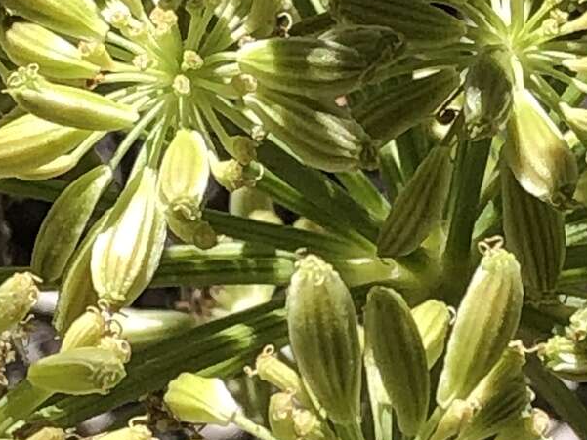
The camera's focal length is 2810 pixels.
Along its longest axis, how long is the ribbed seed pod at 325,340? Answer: 11 millimetres
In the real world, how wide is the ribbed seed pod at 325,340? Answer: 4 millimetres
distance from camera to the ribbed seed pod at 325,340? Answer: 175 millimetres
